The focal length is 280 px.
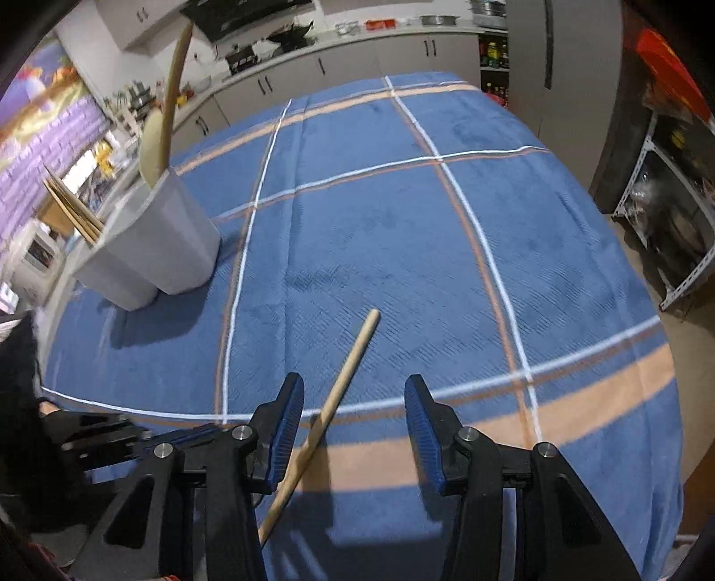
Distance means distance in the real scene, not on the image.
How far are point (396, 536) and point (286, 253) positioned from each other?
7.97 inches

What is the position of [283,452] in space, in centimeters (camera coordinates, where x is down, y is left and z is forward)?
(4.7, 2.3, 8.0)

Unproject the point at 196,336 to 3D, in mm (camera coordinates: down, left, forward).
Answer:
(21, 123, 191)

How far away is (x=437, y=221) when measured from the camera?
18.5 centimetres

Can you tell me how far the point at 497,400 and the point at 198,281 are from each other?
234 millimetres

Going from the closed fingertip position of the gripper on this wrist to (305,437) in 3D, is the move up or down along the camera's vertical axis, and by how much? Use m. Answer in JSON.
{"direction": "down", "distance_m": 0.034}

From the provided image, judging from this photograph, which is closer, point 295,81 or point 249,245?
point 249,245

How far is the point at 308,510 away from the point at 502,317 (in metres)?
0.15

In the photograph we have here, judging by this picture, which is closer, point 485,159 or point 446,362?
point 446,362

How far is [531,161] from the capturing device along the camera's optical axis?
0.633 ft

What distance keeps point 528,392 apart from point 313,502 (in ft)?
0.42

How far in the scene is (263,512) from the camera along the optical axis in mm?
122

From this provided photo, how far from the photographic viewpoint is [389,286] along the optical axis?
6.68 inches

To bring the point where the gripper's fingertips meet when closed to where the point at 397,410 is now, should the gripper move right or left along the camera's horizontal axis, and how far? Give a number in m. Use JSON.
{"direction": "right", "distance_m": 0.022}

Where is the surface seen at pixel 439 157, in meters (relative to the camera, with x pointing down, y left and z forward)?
(-0.142, -0.081, 0.219)

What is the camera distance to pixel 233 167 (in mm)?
312

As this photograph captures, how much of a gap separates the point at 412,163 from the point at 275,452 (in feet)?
0.80

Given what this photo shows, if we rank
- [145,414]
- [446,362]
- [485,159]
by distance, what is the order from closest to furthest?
[446,362] < [145,414] < [485,159]

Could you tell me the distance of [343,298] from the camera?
0.17m

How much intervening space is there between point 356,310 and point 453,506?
12.5 cm

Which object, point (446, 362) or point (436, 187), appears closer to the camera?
point (446, 362)

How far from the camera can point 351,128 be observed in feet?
0.93

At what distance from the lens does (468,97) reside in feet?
0.90

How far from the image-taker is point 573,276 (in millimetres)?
138

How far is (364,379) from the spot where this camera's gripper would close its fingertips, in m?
0.02

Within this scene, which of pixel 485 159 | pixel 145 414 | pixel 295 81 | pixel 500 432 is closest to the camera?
pixel 500 432

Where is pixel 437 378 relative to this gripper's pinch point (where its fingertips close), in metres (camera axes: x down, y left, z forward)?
(0.000, -0.044, 0.008)
